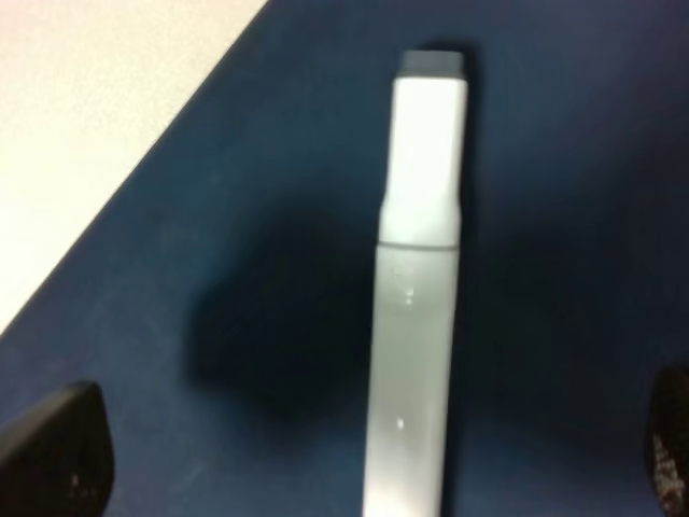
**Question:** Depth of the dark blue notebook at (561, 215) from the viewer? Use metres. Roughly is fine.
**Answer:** The depth is 0.16 metres.

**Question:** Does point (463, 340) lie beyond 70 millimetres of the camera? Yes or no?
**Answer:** yes

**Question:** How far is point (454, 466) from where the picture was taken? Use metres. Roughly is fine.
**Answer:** Its depth is about 0.17 metres.

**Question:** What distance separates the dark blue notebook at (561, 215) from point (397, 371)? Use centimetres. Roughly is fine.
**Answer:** The distance is about 5 centimetres.

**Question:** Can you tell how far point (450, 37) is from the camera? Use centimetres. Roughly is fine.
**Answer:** 15 centimetres, roughly.

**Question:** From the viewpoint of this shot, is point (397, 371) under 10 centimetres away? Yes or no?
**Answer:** no

